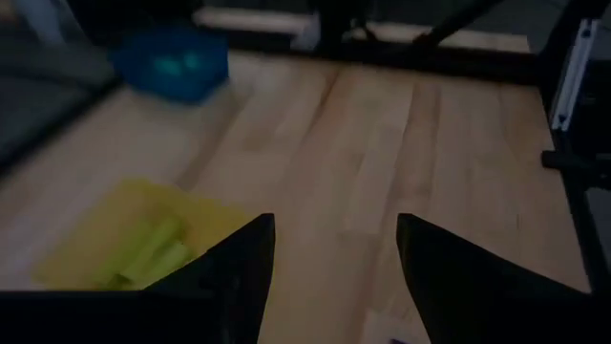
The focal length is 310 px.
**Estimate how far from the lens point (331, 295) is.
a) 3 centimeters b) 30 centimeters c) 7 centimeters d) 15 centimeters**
b)

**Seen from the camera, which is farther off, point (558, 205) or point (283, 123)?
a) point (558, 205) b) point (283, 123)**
b)

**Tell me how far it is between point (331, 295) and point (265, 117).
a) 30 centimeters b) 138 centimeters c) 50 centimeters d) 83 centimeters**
a)

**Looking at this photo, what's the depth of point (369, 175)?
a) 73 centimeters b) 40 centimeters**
b)

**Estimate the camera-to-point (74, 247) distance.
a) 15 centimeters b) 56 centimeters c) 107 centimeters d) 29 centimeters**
d)

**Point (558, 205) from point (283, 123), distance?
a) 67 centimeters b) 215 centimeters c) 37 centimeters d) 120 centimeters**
c)

